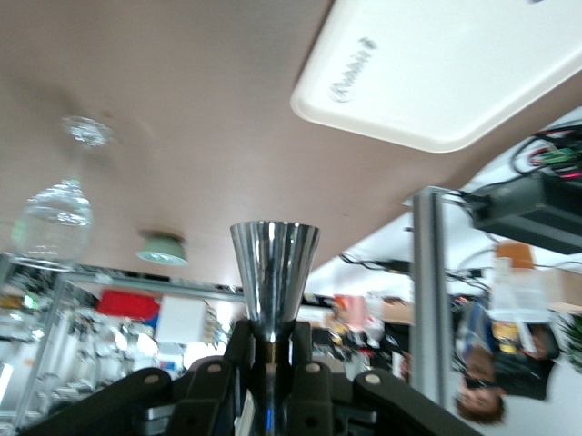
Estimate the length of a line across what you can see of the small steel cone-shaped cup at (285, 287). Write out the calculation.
Real size: about 4.6 cm
Opposite edges: (273, 222), (293, 325)
Size in the image = sqrt((293 - 273)^2 + (325 - 222)^2) = 105 px
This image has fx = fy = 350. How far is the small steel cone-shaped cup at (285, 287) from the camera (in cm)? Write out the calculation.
Depth = focal length * real size / size in the image = 350 * 4.6 / 105 = 15.3 cm
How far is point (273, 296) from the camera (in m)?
0.15
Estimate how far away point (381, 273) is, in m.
1.22
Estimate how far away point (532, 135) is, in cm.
41.6
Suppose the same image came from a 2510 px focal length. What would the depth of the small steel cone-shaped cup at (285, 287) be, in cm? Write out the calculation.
Depth = focal length * real size / size in the image = 2510 * 4.6 / 105 = 110.0 cm
